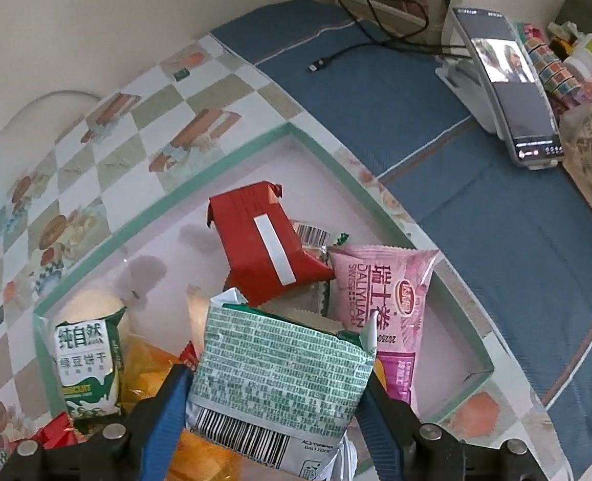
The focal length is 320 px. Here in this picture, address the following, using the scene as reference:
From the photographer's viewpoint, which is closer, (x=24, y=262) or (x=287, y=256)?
(x=287, y=256)

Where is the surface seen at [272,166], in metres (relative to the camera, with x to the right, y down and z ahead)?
(-0.019, -0.063, 0.260)

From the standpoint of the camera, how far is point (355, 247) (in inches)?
6.94

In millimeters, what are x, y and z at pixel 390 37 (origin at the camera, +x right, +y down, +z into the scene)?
(125, -266, 334)

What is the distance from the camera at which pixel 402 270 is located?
0.16 meters

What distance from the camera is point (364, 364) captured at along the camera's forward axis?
9.9 centimetres

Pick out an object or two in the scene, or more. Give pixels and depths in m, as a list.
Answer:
- green-printed snack pack (278, 387): 0.097 m
- pink Swiss-roll pack (386, 315): 0.151 m
- orange wrapper (206, 463): 0.134 m
- red box (263, 242): 0.174 m

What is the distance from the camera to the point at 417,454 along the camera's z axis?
0.06 m

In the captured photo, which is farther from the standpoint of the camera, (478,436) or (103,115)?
(103,115)

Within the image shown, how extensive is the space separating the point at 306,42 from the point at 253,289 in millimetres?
339

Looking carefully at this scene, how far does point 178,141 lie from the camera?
301 millimetres

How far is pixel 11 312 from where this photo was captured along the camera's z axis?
0.836 feet

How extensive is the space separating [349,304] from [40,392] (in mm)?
305

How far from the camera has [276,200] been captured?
19.2cm

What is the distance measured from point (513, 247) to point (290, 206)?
17.9 centimetres

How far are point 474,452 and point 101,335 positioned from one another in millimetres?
197

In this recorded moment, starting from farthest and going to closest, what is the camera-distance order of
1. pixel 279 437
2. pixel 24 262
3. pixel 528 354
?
pixel 24 262 > pixel 528 354 > pixel 279 437

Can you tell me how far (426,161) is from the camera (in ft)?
0.80
